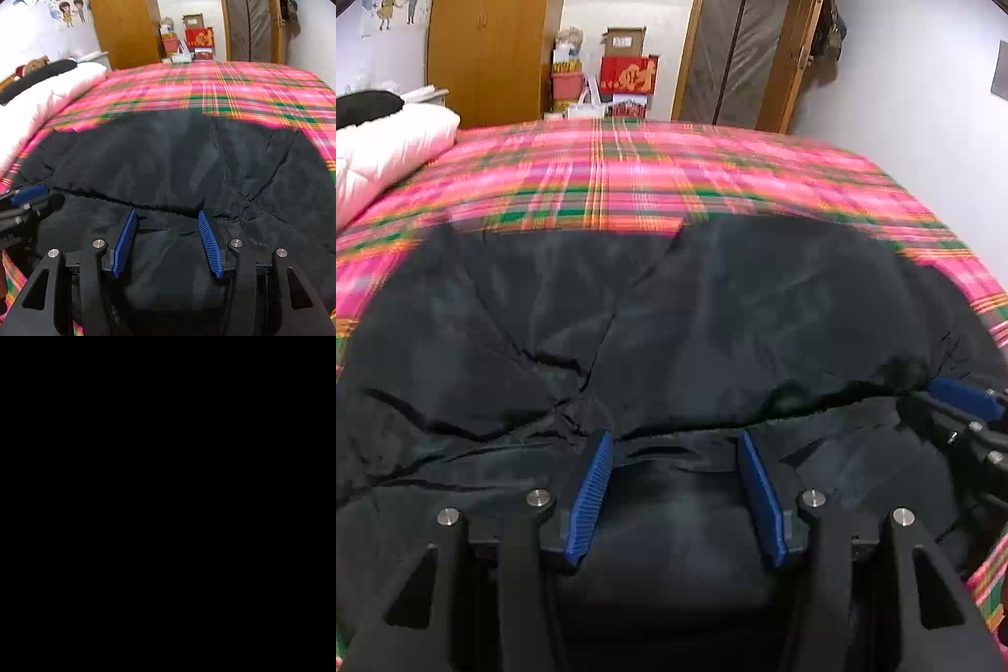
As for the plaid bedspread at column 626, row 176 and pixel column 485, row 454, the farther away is the plaid bedspread at column 626, row 176.
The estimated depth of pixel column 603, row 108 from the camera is 1723 mm.
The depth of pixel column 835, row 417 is 137 mm.
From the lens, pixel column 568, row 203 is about 386 mm away.
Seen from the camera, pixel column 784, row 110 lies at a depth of 1577 mm.
